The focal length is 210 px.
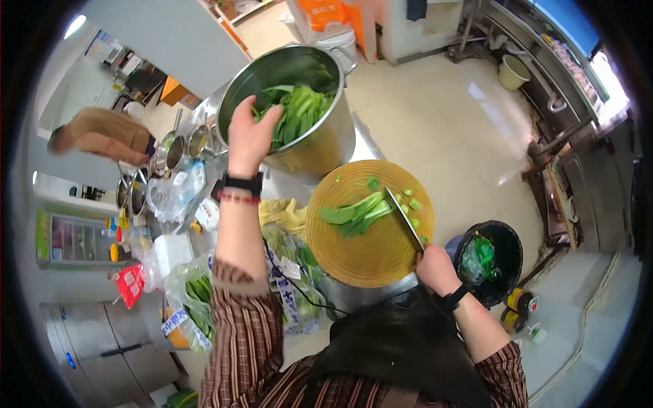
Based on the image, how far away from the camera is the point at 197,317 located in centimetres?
46.7

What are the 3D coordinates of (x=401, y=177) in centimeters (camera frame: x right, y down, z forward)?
(19.7, -8.5, 54.1)

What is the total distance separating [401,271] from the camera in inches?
20.13

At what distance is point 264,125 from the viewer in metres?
0.29

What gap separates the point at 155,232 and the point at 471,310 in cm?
141.9

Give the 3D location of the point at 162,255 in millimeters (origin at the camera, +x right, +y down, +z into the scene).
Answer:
(-650, 181, 604)

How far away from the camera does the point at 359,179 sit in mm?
557

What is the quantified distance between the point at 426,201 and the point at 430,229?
0.242 feet

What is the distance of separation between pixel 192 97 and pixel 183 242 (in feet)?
4.90

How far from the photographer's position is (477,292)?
800mm

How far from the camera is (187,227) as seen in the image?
0.79 m

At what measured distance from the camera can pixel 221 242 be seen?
0.28 meters

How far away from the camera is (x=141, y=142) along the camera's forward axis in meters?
1.03

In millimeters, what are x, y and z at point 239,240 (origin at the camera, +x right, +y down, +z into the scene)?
(-134, 47, 286)

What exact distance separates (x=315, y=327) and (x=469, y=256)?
3.125ft

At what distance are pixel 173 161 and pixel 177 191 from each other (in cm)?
38.6

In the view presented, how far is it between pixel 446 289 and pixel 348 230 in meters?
0.28

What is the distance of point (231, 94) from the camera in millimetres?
436
